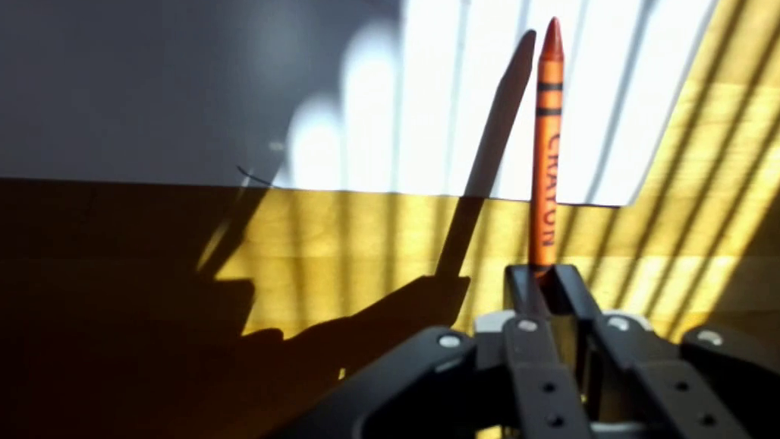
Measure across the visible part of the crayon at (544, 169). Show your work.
True span ≈ 7.0 cm
Edges: (540, 273), (552, 18)
Span in the image = √((552 − 540)² + (273 − 18)²) = 255 px
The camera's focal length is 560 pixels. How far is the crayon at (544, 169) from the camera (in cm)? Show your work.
Distance = focal length × true span / span in the image = 560 × 7.0 / 255 = 15.4 cm
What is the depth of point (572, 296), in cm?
14.6
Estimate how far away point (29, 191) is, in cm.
15.8
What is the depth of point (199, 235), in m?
0.175
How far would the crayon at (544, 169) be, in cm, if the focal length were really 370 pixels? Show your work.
Distance = focal length × true span / span in the image = 370 × 7.0 / 255 = 10.2 cm
